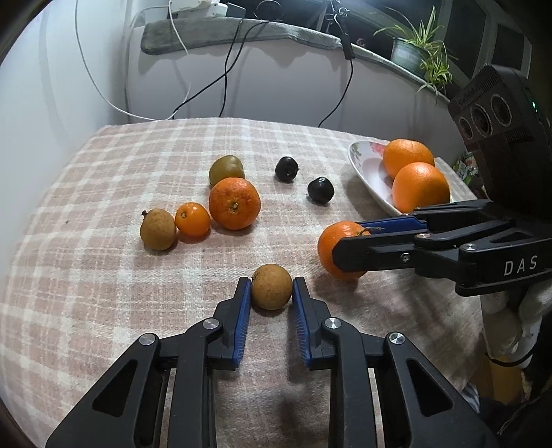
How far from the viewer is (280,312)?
0.399 feet

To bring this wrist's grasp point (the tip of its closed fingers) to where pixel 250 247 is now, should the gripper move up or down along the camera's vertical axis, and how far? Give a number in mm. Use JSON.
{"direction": "up", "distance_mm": 21}

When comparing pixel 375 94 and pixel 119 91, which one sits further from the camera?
pixel 375 94

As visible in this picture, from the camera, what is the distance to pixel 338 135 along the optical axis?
13.37 inches

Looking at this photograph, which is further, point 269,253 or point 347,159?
point 347,159

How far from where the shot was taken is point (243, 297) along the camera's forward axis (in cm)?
9.9

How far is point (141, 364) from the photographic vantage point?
0.05 m

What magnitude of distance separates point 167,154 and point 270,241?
0.16 meters

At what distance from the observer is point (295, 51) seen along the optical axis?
34.3 centimetres

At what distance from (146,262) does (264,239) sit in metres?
0.09

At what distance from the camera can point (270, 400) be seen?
84mm

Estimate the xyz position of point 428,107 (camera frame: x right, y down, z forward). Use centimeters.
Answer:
(50.7, -39.4, 45.8)

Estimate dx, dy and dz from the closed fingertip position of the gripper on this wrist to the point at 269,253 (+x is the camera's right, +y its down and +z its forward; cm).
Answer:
(-0.1, -1.7, 1.9)

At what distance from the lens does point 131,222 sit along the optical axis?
0.14m

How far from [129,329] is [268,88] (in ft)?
1.64

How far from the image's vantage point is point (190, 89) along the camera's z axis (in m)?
0.37

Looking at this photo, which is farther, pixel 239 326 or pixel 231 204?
pixel 231 204

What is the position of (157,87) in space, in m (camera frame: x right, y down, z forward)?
(-0.257, -0.318, 0.344)

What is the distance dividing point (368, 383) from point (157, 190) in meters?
0.20

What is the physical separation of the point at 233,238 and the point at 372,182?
0.18 metres

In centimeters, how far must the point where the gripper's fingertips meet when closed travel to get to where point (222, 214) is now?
5.9

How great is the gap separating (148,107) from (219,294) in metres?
0.48

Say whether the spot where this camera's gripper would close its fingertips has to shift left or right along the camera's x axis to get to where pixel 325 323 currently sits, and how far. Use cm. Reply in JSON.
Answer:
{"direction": "right", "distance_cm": 2.2}

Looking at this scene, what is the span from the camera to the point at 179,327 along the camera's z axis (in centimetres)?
10.3

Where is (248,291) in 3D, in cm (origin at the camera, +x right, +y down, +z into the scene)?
(-1.2, 3.2, 10.6)

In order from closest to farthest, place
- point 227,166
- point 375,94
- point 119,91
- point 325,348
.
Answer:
point 325,348 → point 227,166 → point 119,91 → point 375,94

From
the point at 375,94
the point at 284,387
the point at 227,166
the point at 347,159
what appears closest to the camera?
the point at 284,387
